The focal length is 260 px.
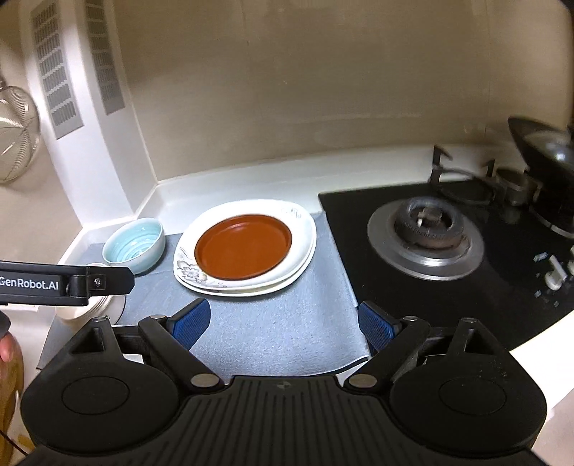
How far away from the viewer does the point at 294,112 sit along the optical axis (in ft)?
1.682

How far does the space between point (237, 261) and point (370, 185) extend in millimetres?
332

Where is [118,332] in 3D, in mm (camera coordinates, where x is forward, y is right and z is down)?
(81, -61, 34)

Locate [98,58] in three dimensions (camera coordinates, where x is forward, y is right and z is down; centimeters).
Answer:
(31.7, -33.9, -33.1)

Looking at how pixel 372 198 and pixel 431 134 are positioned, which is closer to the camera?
pixel 372 198

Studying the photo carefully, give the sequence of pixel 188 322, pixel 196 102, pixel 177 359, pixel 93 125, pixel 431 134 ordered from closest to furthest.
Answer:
1. pixel 177 359
2. pixel 188 322
3. pixel 93 125
4. pixel 196 102
5. pixel 431 134

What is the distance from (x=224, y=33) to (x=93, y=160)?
0.345 metres

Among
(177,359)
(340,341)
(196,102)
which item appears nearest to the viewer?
(177,359)

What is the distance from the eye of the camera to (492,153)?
1.826ft

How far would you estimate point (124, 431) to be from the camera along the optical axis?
35mm

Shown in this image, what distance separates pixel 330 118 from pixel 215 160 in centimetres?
26.7

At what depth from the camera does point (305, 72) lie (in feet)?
1.510

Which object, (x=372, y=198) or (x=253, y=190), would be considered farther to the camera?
(x=253, y=190)

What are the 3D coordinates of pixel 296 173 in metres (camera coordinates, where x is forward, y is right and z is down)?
(0.581, 0.028, -0.146)

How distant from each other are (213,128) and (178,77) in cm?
13.7

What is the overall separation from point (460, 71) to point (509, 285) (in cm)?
50.4

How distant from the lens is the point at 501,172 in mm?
451

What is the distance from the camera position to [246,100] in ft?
1.605

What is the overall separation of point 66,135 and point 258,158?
41.3 cm

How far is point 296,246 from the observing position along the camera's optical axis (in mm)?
376

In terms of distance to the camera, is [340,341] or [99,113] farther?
[99,113]

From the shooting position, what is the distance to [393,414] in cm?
4.4

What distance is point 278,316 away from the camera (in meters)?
0.316
